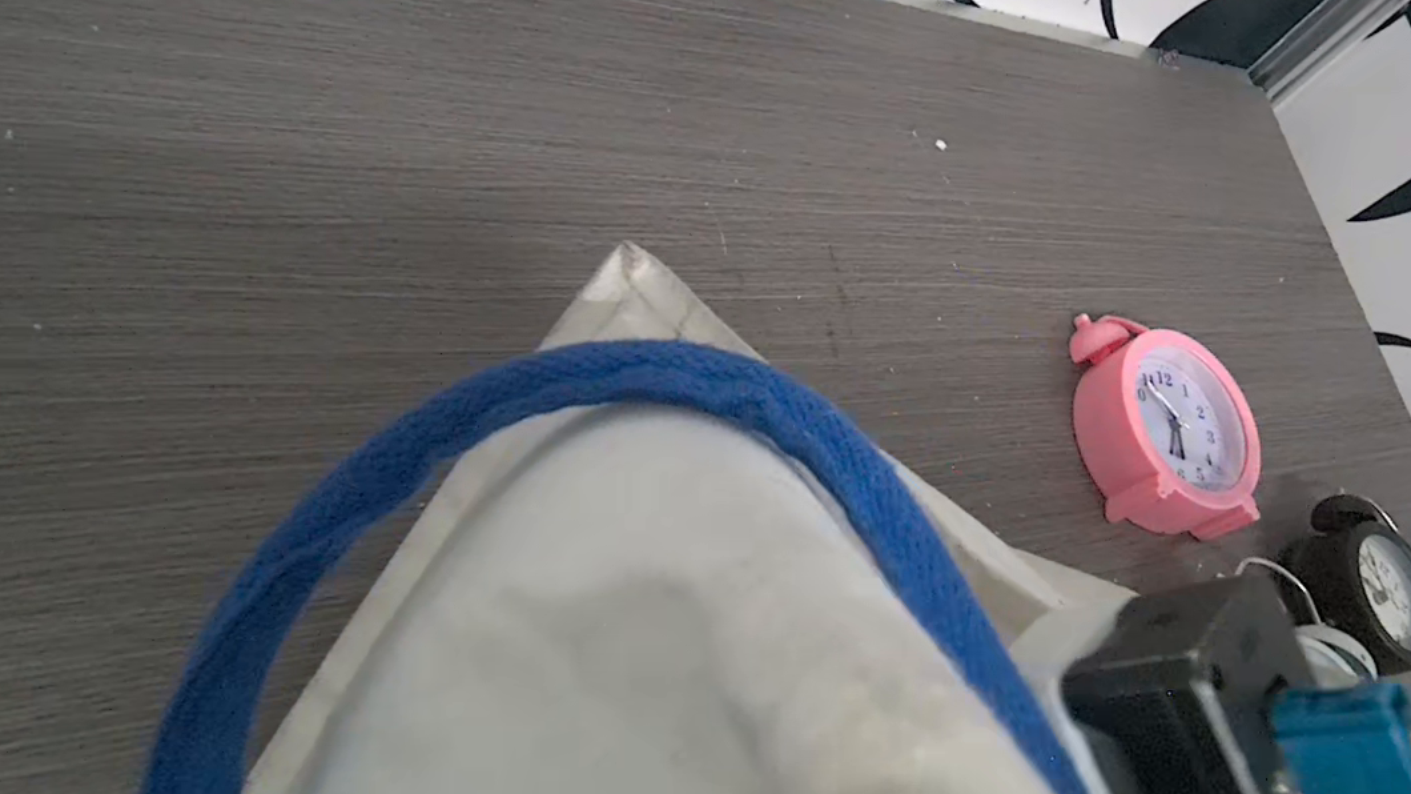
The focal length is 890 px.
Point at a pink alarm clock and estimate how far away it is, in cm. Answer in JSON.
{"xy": [1162, 417], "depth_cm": 50.8}
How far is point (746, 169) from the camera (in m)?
0.483
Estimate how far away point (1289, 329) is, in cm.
67.2
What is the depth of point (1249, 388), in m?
0.618
